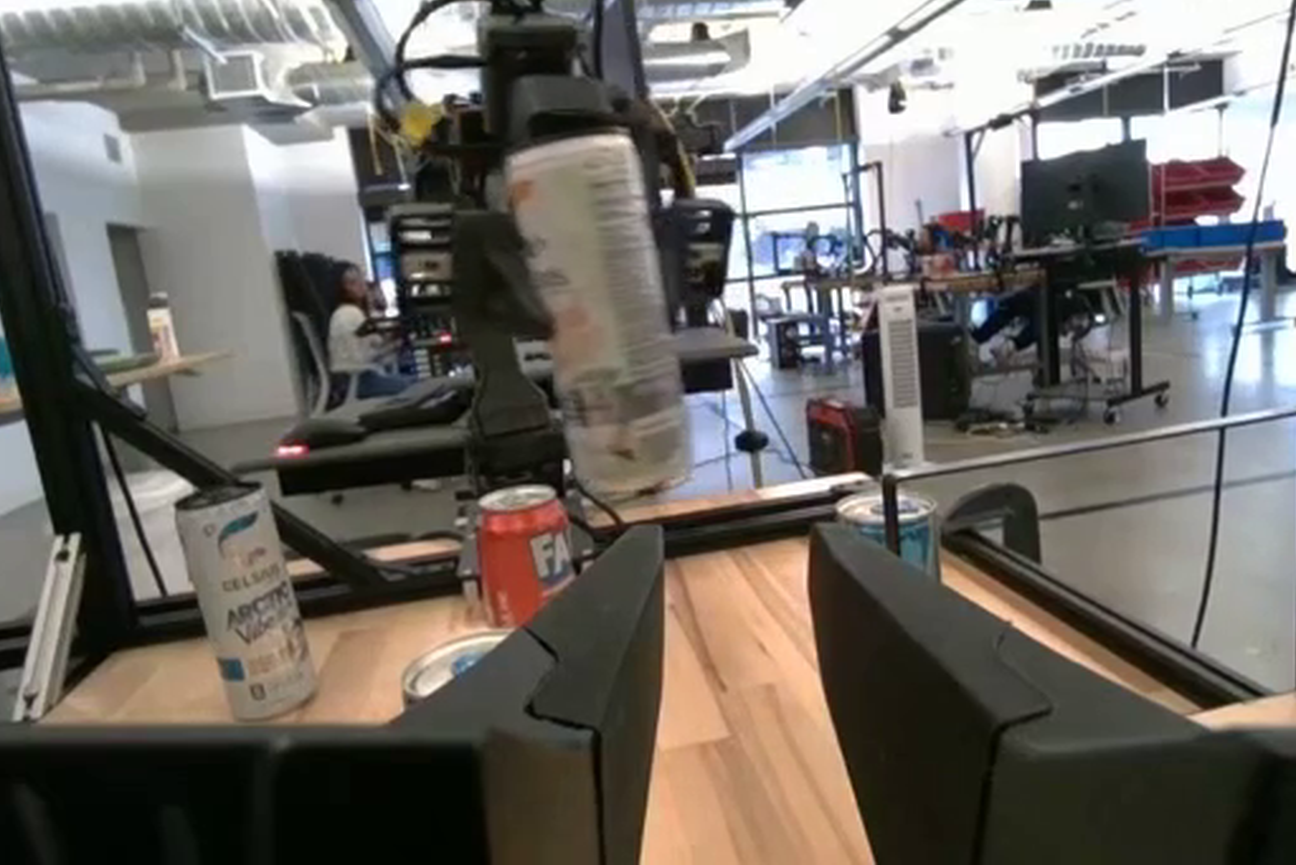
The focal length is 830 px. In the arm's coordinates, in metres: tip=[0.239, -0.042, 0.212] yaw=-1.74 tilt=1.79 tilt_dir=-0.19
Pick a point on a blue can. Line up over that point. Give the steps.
Blue can: pixel (914, 513)
Going straight down, the gripper lands: below the image
Offset right in the image: about 0.108 m
Offset up in the image: about 0.308 m
Image right, in the arm's axes = (cos(yaw), sin(yaw)) = (cos(-1.74), sin(-1.74)) = (-0.168, -0.986)
Image up, in the arm's axes = (-sin(yaw), cos(yaw)) = (0.986, -0.168)
Move = offset right * image right + offset up * image up = 0.108 * (-0.168, -0.986) + 0.308 * (0.986, -0.168) = (0.286, -0.158) m
Goal = tip + move = (0.239, -0.042) + (0.286, -0.158) = (0.525, -0.200) m
Length of the move = sqrt(0.286^2 + (-0.158)^2) = 0.327 m
Lined up before the move (within 0.02 m)? 0.327 >= 0.02, so no
